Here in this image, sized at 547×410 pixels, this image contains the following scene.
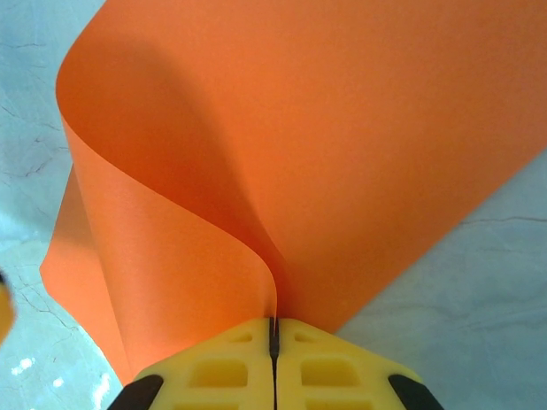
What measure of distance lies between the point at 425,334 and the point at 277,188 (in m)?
0.046

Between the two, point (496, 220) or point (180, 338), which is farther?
point (180, 338)

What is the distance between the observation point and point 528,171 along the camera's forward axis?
0.059 meters

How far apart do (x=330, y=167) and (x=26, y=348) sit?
19.9cm

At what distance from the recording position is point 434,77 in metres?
0.061

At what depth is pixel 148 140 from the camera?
3.69 inches

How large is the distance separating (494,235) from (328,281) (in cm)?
3.5

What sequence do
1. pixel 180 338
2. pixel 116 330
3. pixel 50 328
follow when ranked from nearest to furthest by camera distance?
pixel 180 338, pixel 116 330, pixel 50 328

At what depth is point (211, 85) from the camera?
0.266ft

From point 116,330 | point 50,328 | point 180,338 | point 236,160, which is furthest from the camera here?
point 50,328

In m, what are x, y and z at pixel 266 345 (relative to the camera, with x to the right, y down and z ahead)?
(-0.001, 0.030, 0.073)

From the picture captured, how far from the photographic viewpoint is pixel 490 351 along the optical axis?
0.228 feet

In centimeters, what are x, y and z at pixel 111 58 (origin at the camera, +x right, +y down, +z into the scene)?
(-4.4, -4.0, 9.3)

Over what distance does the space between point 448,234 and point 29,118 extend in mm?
140

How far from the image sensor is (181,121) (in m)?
0.088

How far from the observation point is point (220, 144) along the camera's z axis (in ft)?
0.276

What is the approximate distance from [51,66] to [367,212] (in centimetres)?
10.9

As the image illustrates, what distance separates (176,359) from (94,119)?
0.237 feet

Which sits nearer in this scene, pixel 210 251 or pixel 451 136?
pixel 451 136

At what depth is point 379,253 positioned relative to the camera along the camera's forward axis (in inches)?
2.92

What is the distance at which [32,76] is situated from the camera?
0.385ft

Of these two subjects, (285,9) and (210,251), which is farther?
(210,251)

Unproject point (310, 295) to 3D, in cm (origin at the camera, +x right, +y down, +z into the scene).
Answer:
(0.9, 2.2, 8.4)
